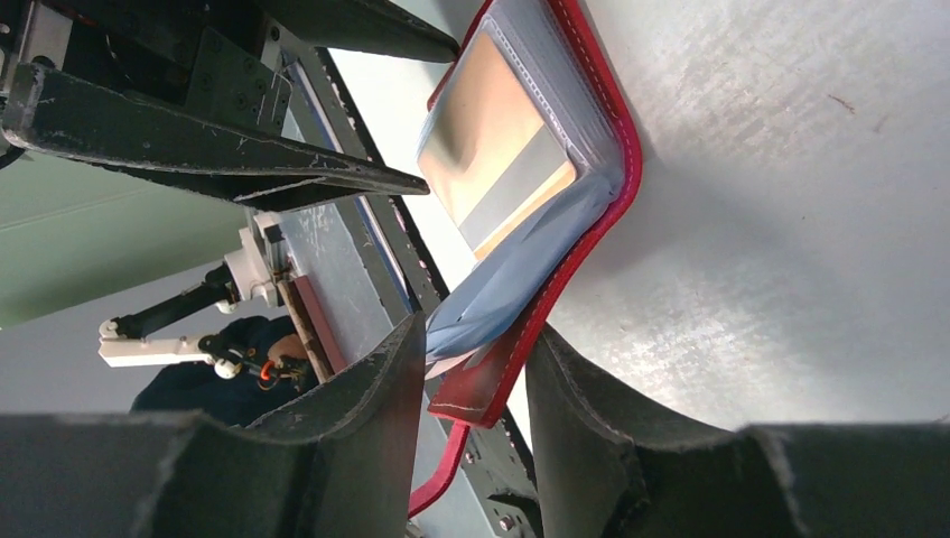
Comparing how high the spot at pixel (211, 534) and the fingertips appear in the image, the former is lower.
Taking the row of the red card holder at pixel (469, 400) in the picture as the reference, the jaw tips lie above it.
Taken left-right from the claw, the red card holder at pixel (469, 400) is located 0.1 centimeters left.
